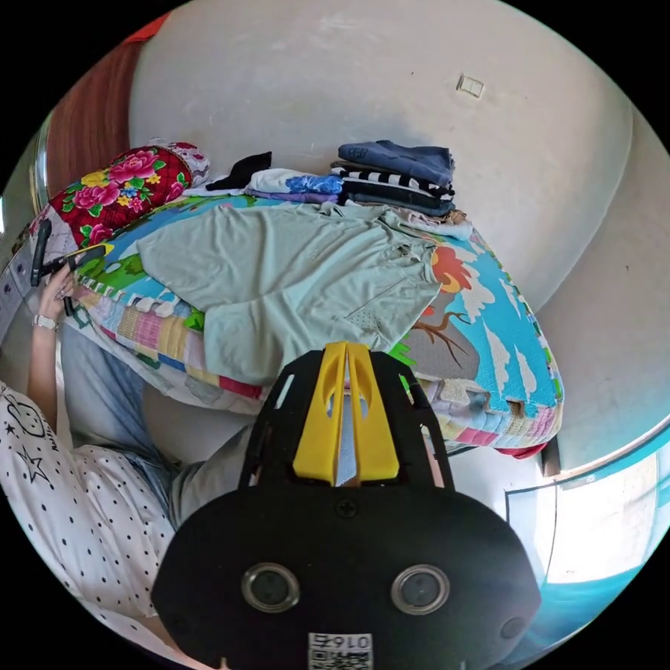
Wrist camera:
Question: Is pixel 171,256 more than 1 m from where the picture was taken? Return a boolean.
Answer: false

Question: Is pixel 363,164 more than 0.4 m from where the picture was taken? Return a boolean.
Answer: true

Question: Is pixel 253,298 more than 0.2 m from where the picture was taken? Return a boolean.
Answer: true

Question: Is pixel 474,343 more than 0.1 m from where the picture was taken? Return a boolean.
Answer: true

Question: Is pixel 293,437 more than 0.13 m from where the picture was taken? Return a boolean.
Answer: false

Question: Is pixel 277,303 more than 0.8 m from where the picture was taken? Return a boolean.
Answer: false

